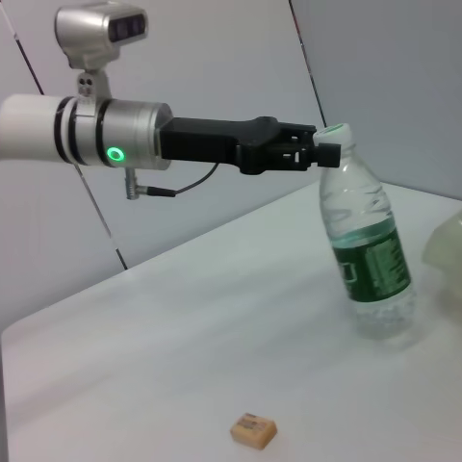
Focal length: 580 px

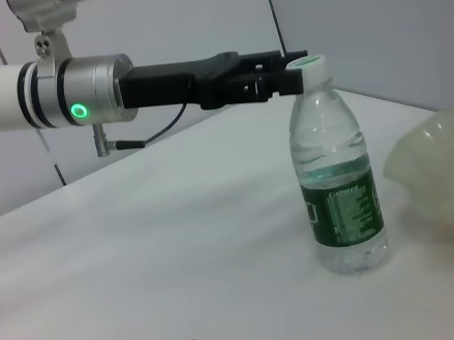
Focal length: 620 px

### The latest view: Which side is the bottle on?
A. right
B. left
A

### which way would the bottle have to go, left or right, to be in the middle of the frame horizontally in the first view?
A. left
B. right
A

